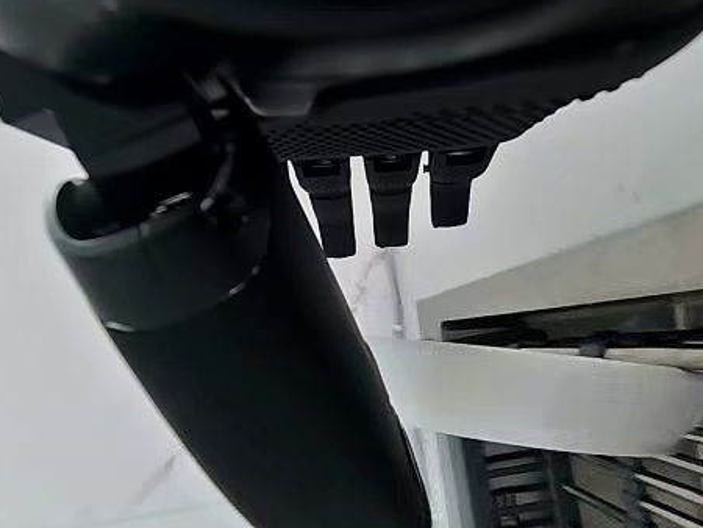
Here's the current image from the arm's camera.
Q1. What's the distance to the spot at pixel column 505, row 377 from the camera position?
A1. 0.156 m from the camera.

Q2. From the camera's point of view, which is nearer: the spot at pixel column 617, row 367 or the spot at pixel column 324, row 358?
A2. I'd say the spot at pixel column 324, row 358.

Q3. Need depth of the spot at pixel column 374, row 420 from the camera.
A3. About 0.077 m from the camera.

Q4. How far away from the viewer does the spot at pixel column 269, row 278 sit?
A4. Its depth is about 0.062 m.

